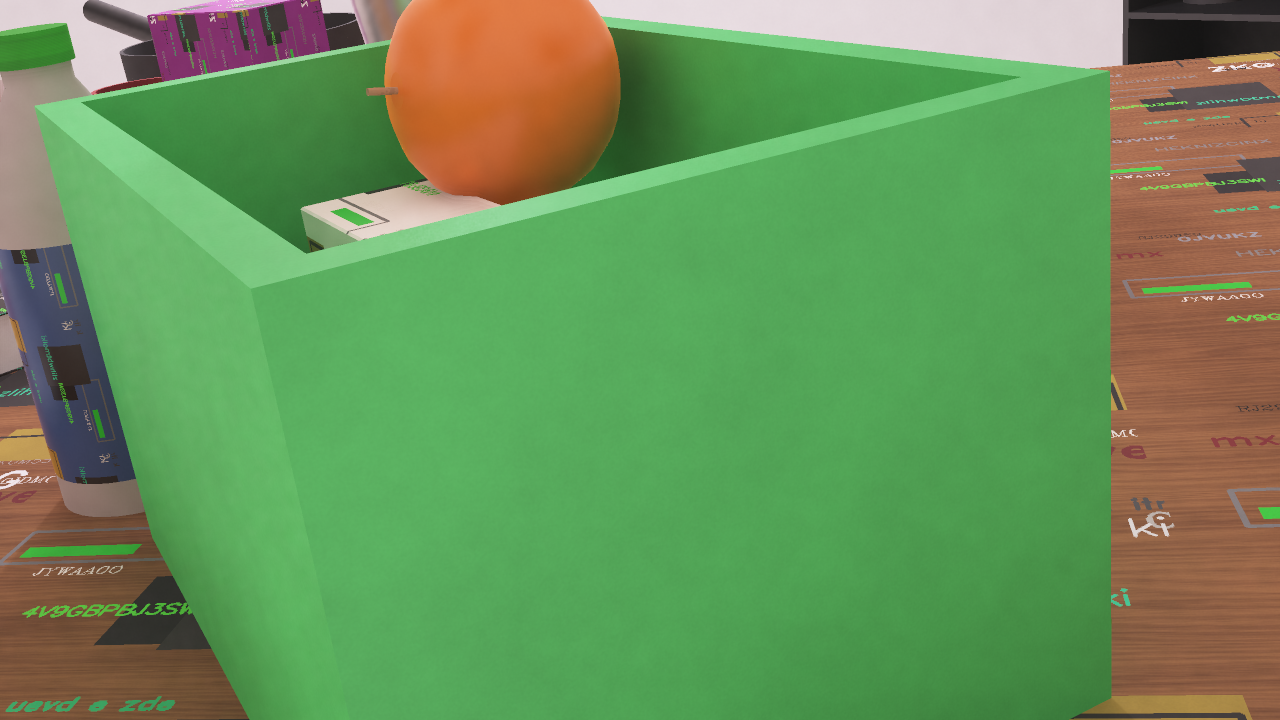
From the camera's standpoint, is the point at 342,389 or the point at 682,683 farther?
the point at 682,683

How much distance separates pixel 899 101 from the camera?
0.369 meters

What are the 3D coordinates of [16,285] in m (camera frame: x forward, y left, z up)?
(0.541, 0.240, 0.029)

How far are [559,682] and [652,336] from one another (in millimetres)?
75

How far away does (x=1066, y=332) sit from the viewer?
1.102ft

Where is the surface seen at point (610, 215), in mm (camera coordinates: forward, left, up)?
(267, 6, 28)

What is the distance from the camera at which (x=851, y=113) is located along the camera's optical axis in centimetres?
38.8

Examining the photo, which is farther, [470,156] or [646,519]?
[470,156]

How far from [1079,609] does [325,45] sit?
67.9cm

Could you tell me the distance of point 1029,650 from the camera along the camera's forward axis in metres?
0.359

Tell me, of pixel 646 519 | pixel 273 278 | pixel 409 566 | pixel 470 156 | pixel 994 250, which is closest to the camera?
pixel 273 278

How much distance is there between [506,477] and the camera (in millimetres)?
271

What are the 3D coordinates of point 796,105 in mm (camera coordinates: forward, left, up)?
(411, -46, 74)

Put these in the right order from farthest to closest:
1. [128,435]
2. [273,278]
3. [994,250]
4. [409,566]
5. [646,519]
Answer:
[128,435] > [994,250] > [646,519] > [409,566] > [273,278]

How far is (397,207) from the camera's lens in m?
0.469

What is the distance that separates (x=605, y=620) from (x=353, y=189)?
292mm

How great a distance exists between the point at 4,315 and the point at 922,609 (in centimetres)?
59.5

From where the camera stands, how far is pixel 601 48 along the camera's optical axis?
0.458 metres

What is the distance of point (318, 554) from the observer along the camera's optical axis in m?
0.256

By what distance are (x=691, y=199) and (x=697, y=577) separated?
82 mm

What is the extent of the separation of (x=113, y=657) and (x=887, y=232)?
30.8 centimetres

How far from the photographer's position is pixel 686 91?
18.28 inches
